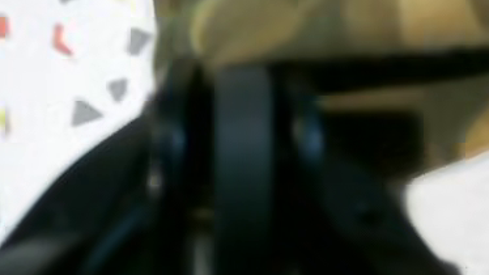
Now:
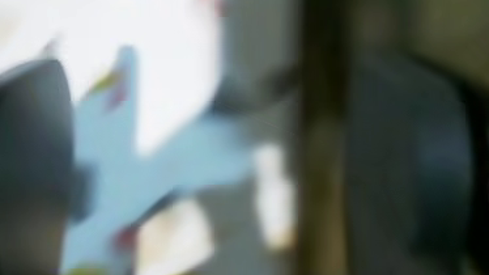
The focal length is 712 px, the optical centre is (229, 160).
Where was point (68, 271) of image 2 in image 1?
out of view
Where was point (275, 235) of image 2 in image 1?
hidden
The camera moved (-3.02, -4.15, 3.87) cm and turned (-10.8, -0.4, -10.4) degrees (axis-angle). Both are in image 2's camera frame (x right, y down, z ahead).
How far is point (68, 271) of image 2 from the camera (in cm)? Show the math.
Same point in image 1: out of view, so can't triangulate
Depth ≈ 15.3 cm
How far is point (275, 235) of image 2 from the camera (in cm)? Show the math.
Same point in image 1: hidden, so can't triangulate
Depth ≈ 13.8 cm
